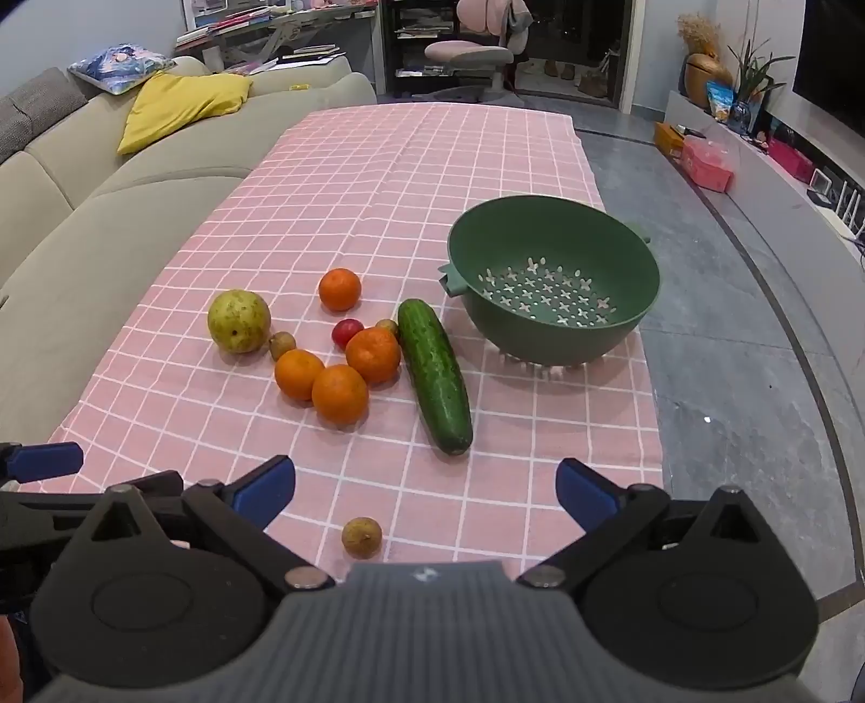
Query: In a 1x2 grid whose cells are indexed by increasing x, which cell contains the yellow cushion located at (169, 101), column 0 or column 1?
Result: column 0
Query: To describe the large yellow-green fruit located at (238, 316) compared to the green colander bowl located at (551, 277) in real life, which word is accurate, bigger or smaller?
Result: smaller
